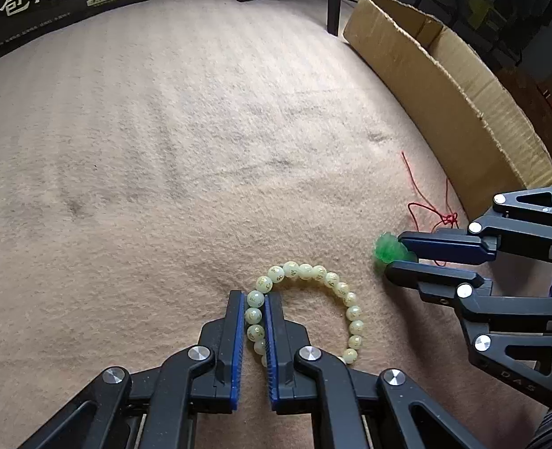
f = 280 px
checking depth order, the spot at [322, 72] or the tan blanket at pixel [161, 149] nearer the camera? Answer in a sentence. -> From the camera's viewpoint, the closer of the spot at [322, 72] and the tan blanket at pixel [161, 149] is the tan blanket at pixel [161, 149].
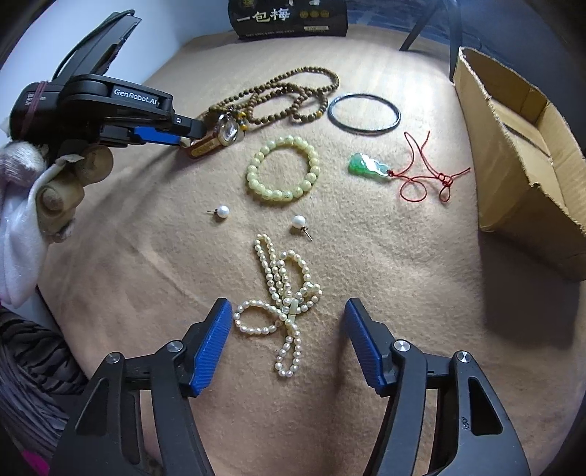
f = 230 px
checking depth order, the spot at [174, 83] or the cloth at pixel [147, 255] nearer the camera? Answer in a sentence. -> From the camera's viewpoint, the closer of the spot at [174, 83] and the cloth at pixel [147, 255] is the cloth at pixel [147, 255].
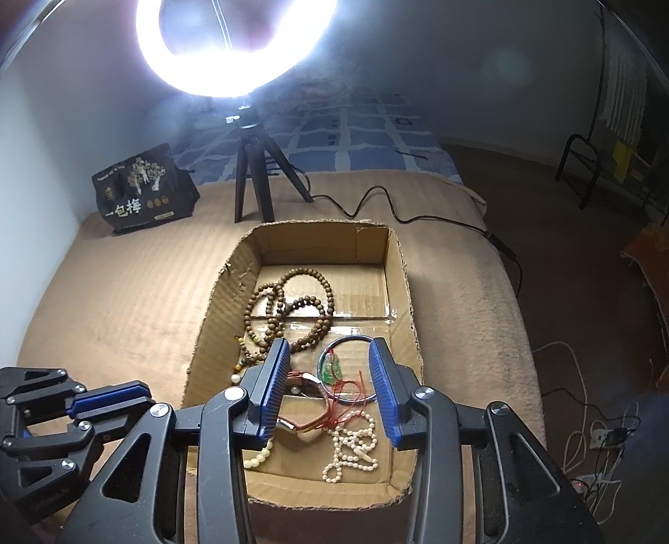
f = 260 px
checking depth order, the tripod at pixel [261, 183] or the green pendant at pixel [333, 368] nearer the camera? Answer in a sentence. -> From the camera's viewpoint, the closer of the tripod at pixel [261, 183] and the green pendant at pixel [333, 368] is the green pendant.
